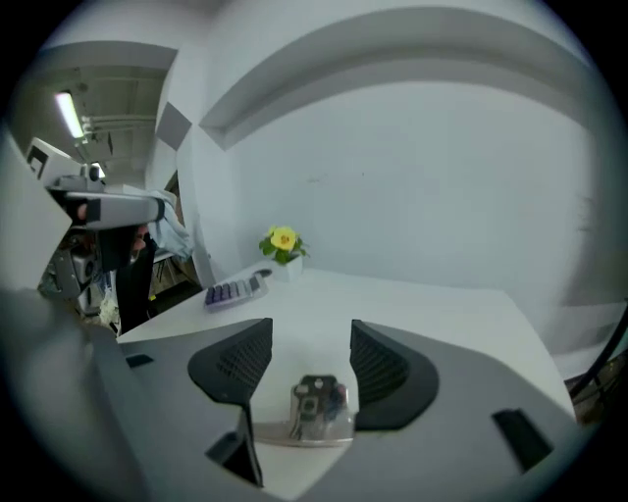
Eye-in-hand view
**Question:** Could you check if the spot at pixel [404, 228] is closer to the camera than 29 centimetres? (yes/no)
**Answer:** No.

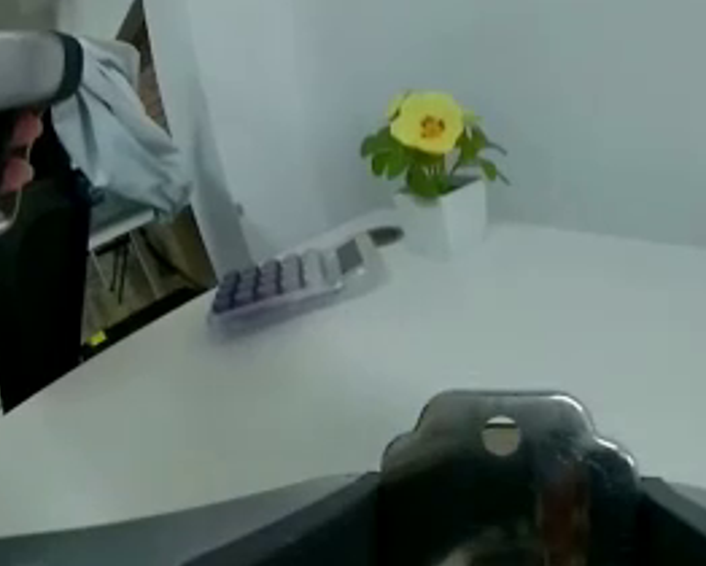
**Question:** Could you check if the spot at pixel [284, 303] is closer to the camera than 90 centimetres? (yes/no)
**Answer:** Yes.

